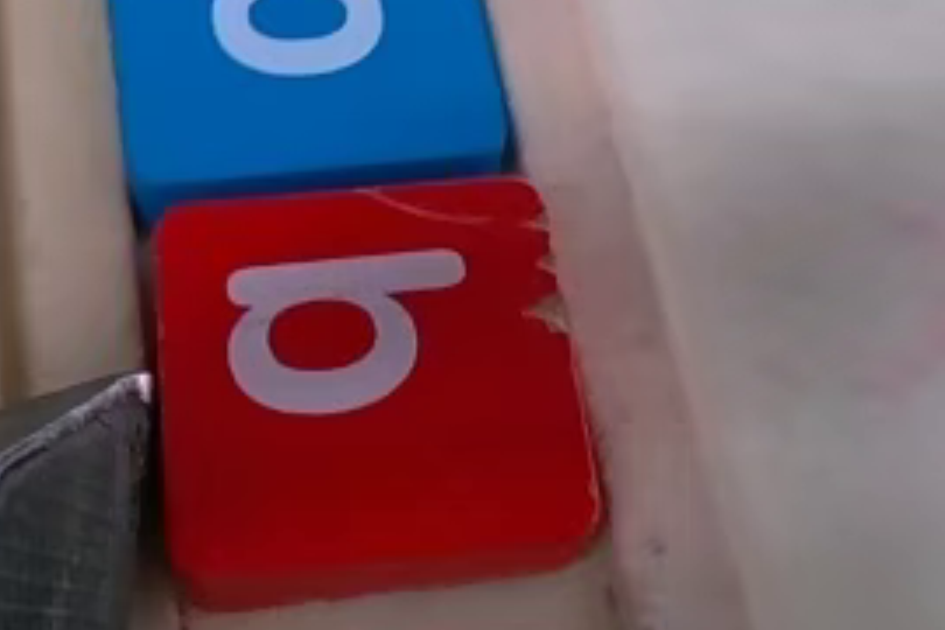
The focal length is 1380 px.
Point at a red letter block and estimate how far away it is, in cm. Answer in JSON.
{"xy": [372, 418], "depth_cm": 10.0}
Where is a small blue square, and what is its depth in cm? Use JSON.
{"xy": [302, 43], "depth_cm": 11.6}
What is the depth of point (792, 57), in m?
0.129
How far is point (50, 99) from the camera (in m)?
0.116
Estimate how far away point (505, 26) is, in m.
0.124
